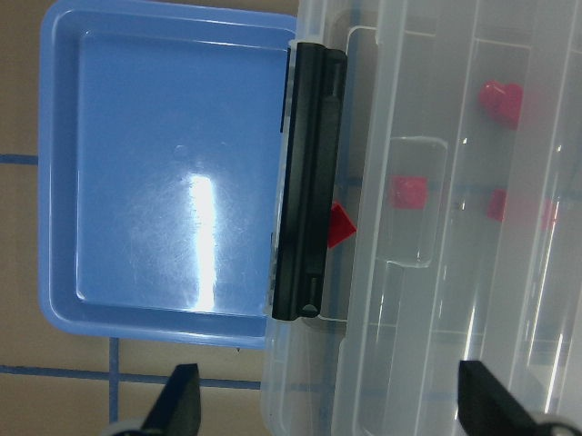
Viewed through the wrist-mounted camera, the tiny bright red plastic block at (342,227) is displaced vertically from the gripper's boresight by 24 mm up.
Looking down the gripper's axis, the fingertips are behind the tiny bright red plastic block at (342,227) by 233 mm.
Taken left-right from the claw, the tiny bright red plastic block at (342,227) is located 31 mm right.
